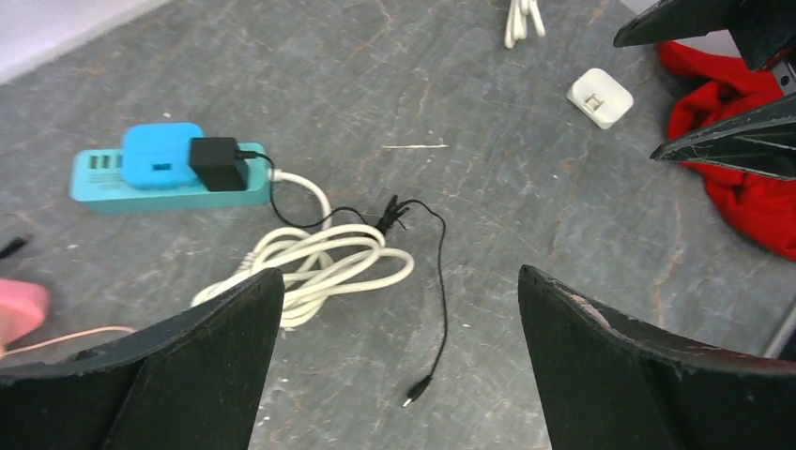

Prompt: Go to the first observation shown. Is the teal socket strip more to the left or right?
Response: Left

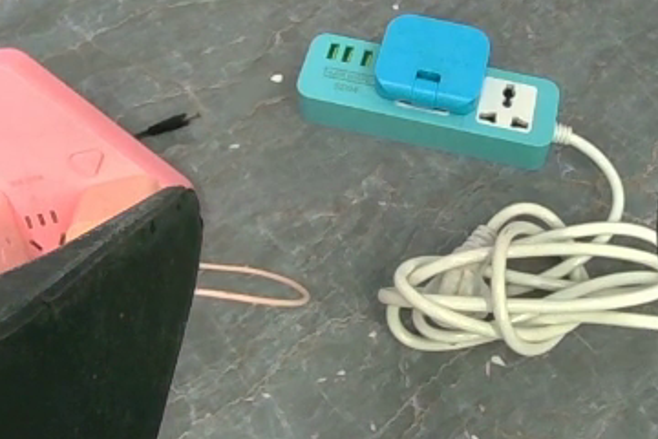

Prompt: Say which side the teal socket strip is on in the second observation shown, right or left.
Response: Right

